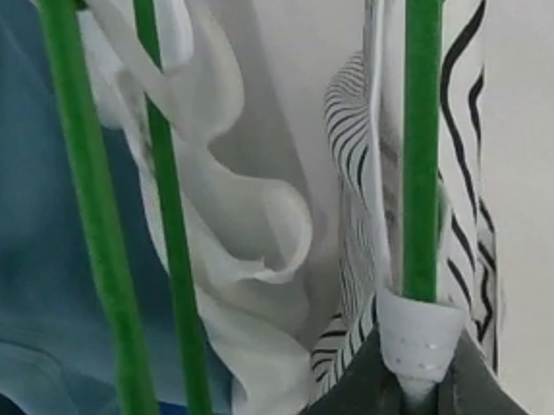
So how far away from us is the point at [458, 400] in this picture (inches)? Just the number.
Answer:
3.8
How far does the point at [414, 211] lie from the point of view of this shot (inches)? Just the number.
Answer:
4.3
Less than 40 inches from the camera: is that where the point at [553, 118] is? Write 1 for yes and 0 for no.
Answer:
1
Say the depth of the point at [429, 114]. Use inches. Just the number.
Answer:
4.3
Let me know the depth of the point at [520, 66]. Use inches. Just the number.
Answer:
24.8
Estimate the true distance between the point at [516, 305] and the point at [429, 114]. Use inches. Just the number.
Answer:
18.9
What's the camera's distance to the point at [516, 305] (inches)? Just the number.
Answer:
21.8
